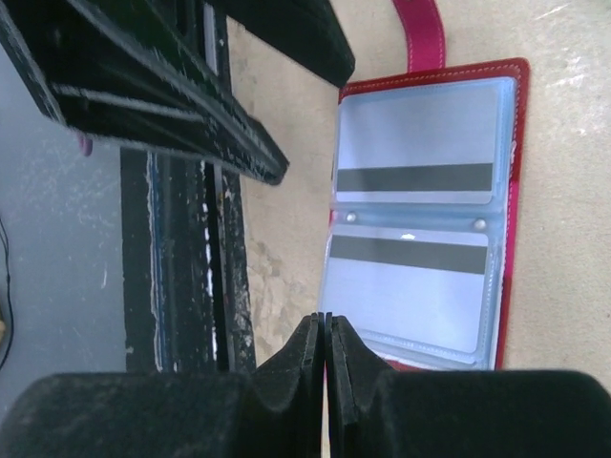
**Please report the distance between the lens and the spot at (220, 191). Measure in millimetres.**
Looks like 318 millimetres.

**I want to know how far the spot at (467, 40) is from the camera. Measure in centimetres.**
The spot at (467, 40) sits about 20.6 centimetres away.

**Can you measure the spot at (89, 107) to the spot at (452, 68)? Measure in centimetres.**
~16.3 centimetres

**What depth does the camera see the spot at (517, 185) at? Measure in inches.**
Close to 7.2 inches.

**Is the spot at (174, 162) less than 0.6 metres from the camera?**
Yes.

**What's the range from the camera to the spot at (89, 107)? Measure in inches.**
Its depth is about 6.0 inches.

